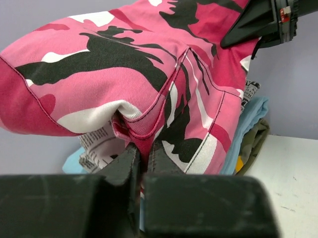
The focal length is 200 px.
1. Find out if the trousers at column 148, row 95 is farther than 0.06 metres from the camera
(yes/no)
Yes
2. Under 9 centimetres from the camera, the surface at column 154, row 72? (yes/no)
No
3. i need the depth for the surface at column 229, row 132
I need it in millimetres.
About 184 millimetres
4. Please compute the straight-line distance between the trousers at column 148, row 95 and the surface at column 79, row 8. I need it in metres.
About 0.315 metres
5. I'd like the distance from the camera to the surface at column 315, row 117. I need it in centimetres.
About 38.4 centimetres
